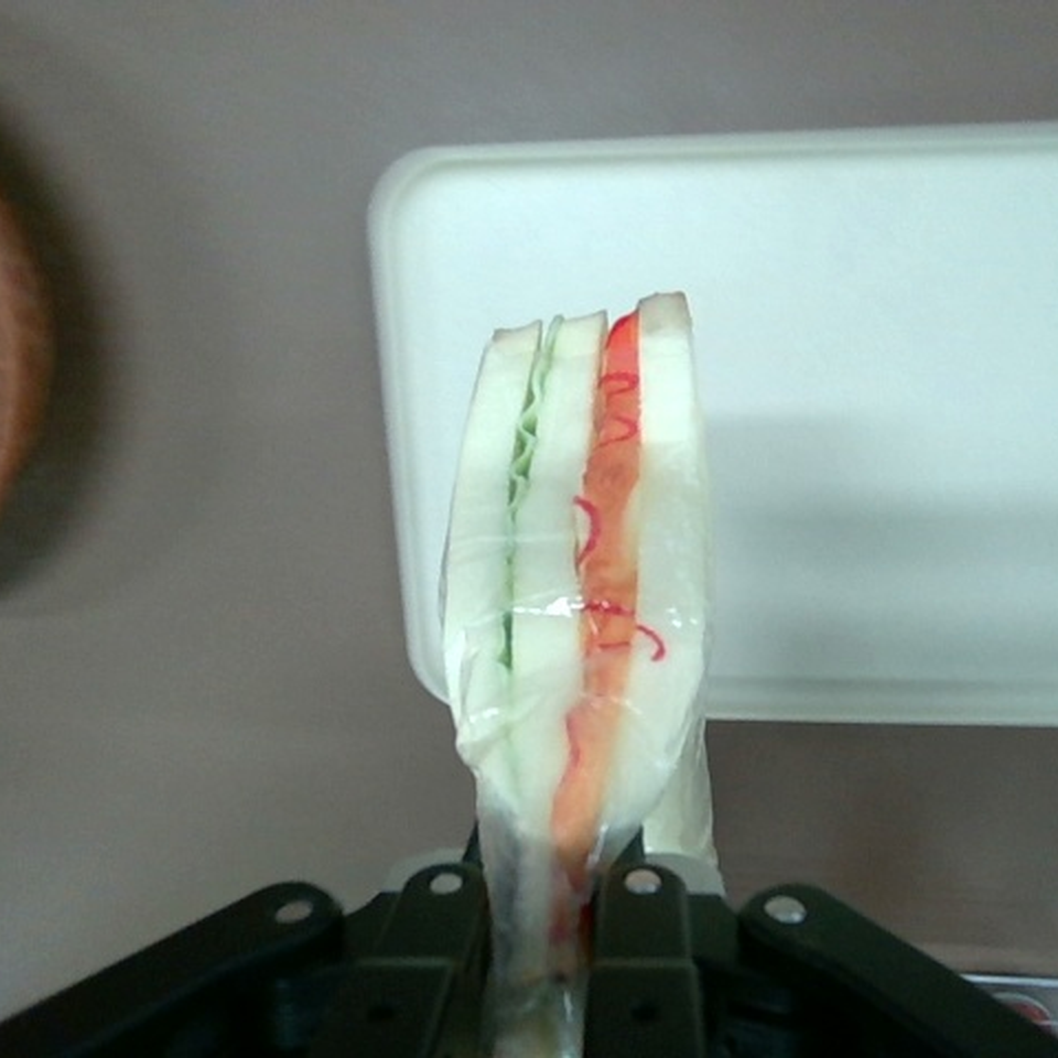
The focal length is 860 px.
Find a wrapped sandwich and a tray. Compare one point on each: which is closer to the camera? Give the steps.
Wrapped sandwich: pixel (578, 598), depth ≈ 13.7 cm
Tray: pixel (959, 422), depth ≈ 38.4 cm
Depths: 13.7 < 38.4
Closer to the camera: wrapped sandwich
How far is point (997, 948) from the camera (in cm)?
45.4
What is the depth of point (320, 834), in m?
0.473
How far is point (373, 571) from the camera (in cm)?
43.0
